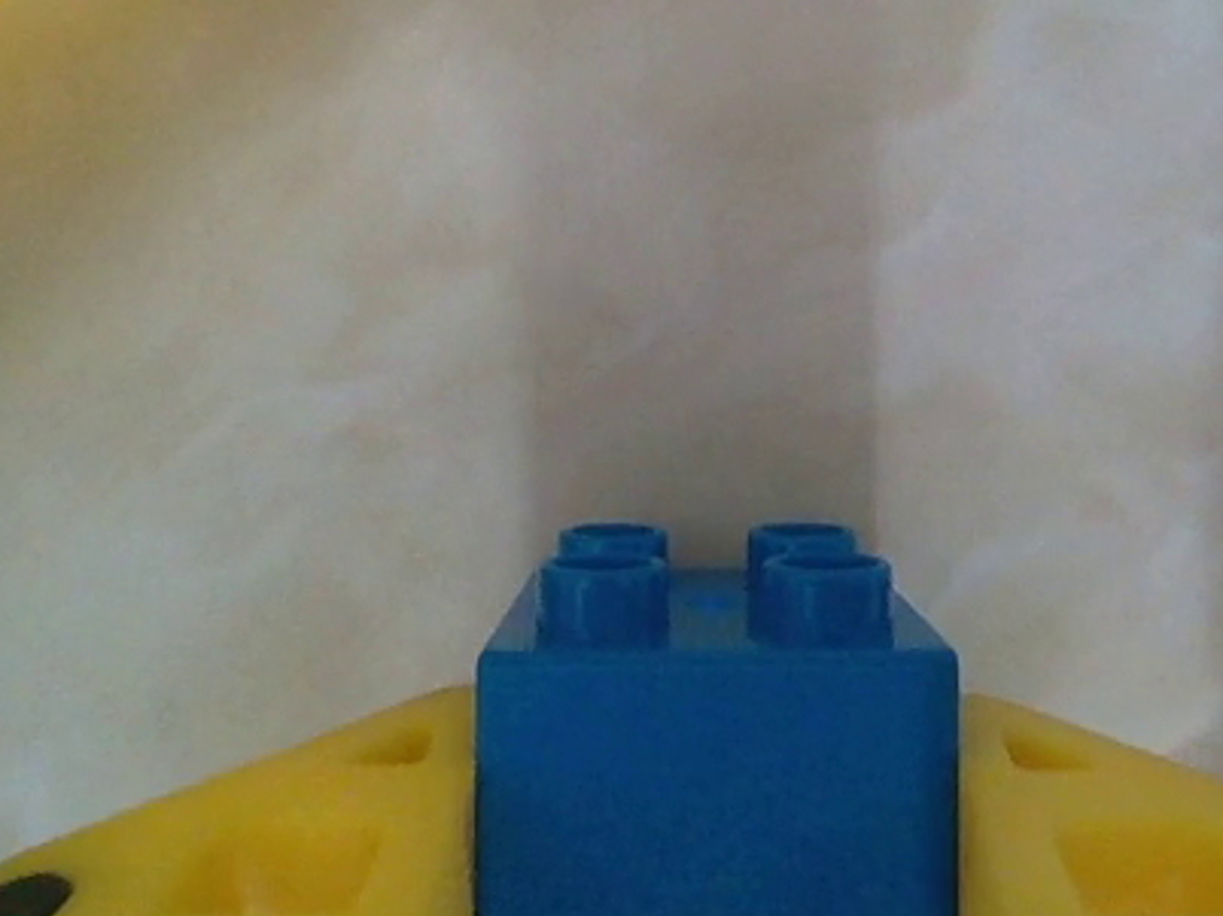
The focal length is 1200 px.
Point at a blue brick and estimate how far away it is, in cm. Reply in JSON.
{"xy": [716, 811], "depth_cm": 7.6}
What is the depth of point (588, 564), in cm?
8.3
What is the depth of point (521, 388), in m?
0.111
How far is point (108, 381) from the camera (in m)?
0.111
